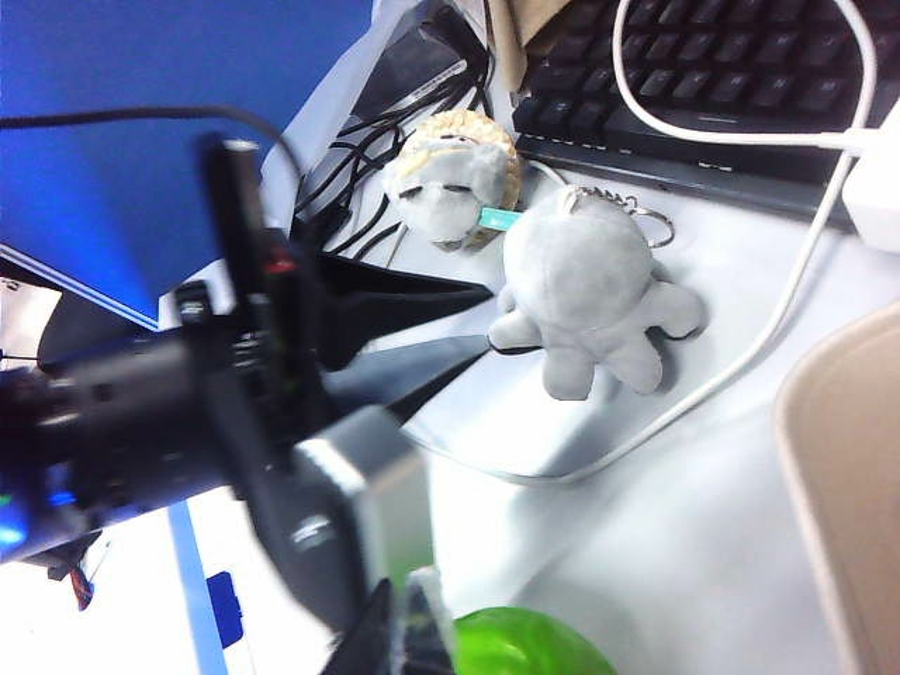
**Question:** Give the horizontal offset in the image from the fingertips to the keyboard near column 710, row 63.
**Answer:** 11.1 centimeters to the right or so.

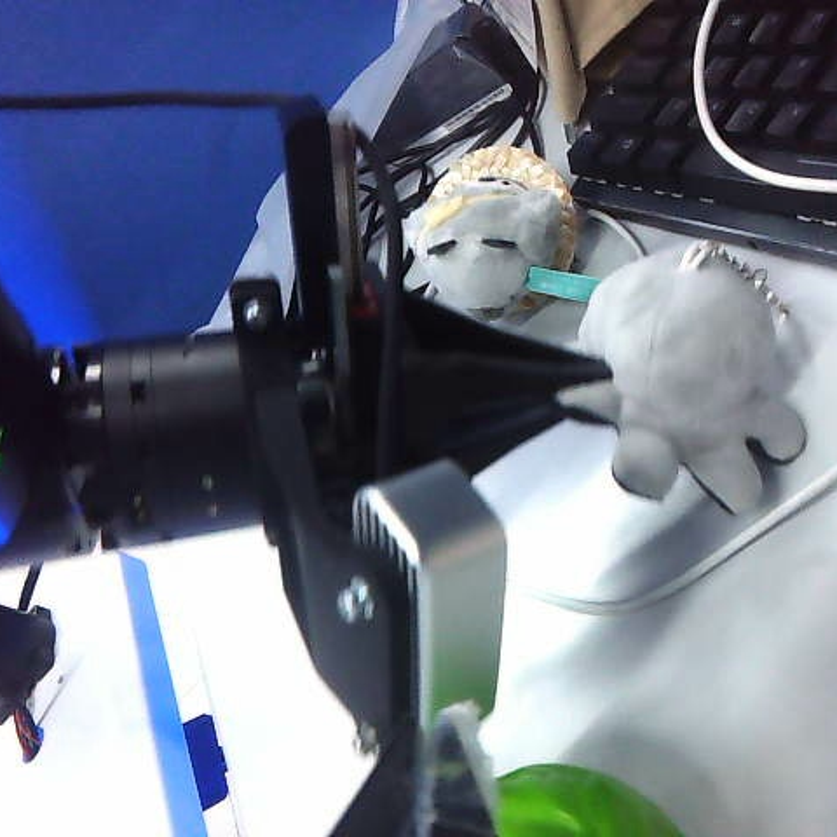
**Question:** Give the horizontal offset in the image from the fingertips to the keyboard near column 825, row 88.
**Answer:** 11.5 centimeters to the right or so.

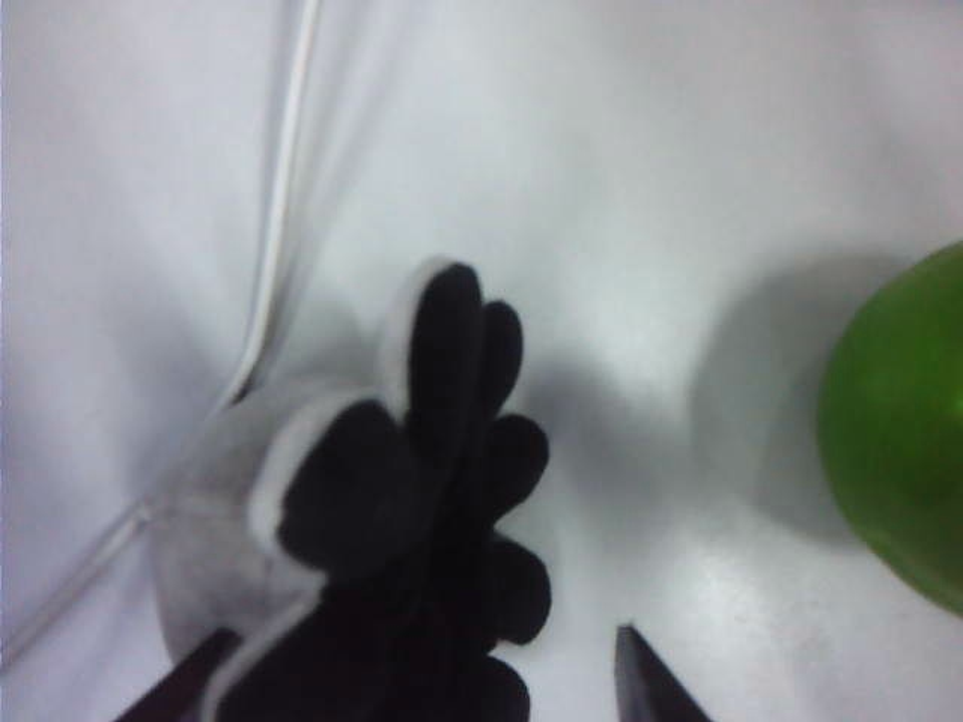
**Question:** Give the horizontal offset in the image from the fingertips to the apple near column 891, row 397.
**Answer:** 7.8 centimeters to the right or so.

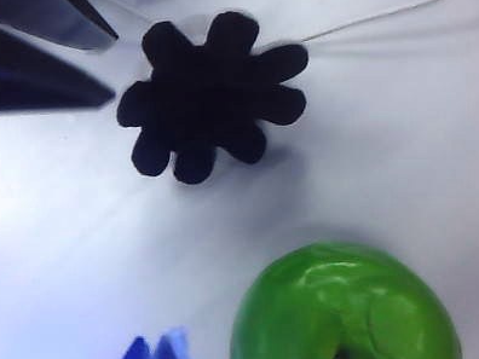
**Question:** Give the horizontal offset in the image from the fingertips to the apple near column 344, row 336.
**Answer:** 5.5 centimeters to the right or so.

